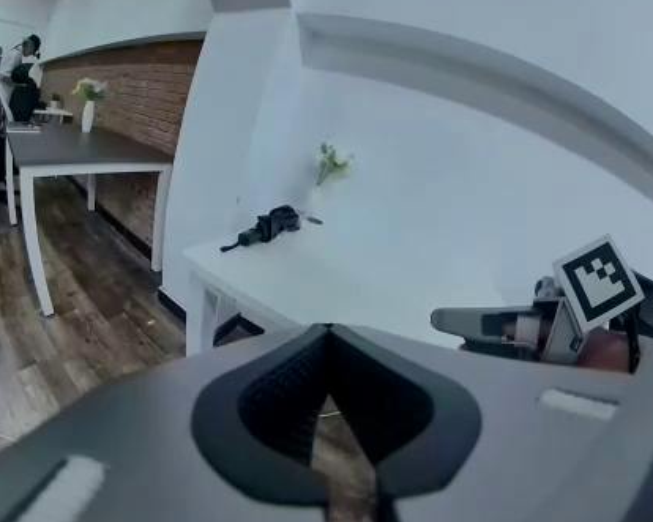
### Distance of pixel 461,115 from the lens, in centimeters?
63.9 centimeters

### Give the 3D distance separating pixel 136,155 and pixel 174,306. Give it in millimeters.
831 millimeters

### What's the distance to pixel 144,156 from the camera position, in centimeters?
99.0 centimeters

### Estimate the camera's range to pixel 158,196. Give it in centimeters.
115.7 centimeters

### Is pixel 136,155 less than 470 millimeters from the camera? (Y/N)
N

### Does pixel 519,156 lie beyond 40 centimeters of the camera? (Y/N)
Y

